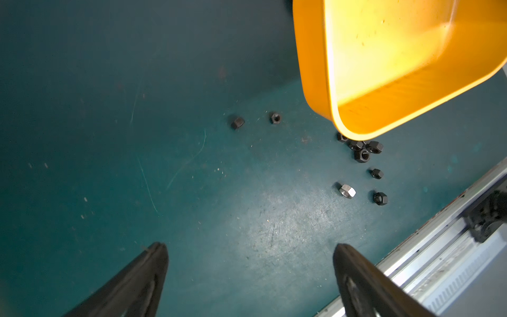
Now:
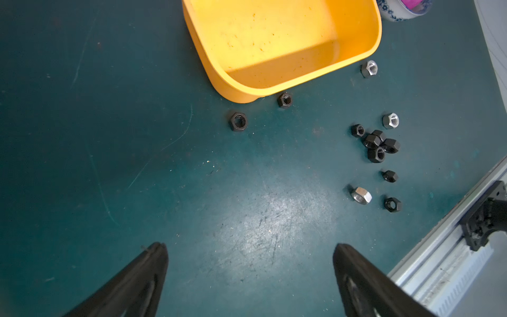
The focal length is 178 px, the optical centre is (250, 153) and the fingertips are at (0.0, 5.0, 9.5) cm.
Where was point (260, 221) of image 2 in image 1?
[260, 212]
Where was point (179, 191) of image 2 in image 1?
[199, 192]
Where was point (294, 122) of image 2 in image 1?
[284, 135]
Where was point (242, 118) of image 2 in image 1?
[242, 135]
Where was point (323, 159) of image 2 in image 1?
[312, 162]
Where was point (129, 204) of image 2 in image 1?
[167, 201]
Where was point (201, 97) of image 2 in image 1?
[212, 124]
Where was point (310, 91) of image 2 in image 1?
[297, 108]
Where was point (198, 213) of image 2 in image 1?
[213, 207]
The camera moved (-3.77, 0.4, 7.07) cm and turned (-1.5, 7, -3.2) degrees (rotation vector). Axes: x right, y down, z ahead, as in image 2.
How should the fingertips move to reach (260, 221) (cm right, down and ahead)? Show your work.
Match in image 1: (260, 212)
Lens distortion: small
With the camera's turn undone = (260, 212) rotated by (1.5, -7, 3.2) degrees = (235, 207)
Parallax in x = 235 - 260 = -25 px
Pixels from centre = 235 - 250 = -15 px
Depth = (focal length × move right - pixels from centre × move ahead) / parallax = (178 × (-3.77) - (-15) × 7.07) / (-25) = (-671.06 - (-106.05)) / (-25) = -565.01 / (-25) = 22.6 cm
Right of the camera ≈ 1.2 cm
Down from the camera ≈ 8.0 cm
From the fingertips = (right, down, depth) - fingertips = (1.2, 8.0, 22.6) - (0.0, 5.0, 9.5) = (1.2, 3.0, 13.1) cm
If I closed now, would that point be between the fingertips? no
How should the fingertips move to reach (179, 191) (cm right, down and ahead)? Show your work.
Match in image 1: (199, 192)
Lens distortion: small
With the camera's turn undone = (199, 192) rotated by (1.5, -7, 3.2) degrees = (173, 185)
Parallax in x = 173 - 179 = -6 px, too small to triangulate
Depth ≈ 19.6 cm
Right of the camera ≈ -7.9 cm
Down from the camera ≈ 3.9 cm
From the fingertips = (right, down, depth) - fingertips = (-7.9, 3.9, 19.6) - (0.0, 5.0, 9.5) = (-7.9, -1.1, 10.1) cm
If I closed now, would that point be between the fingertips? no
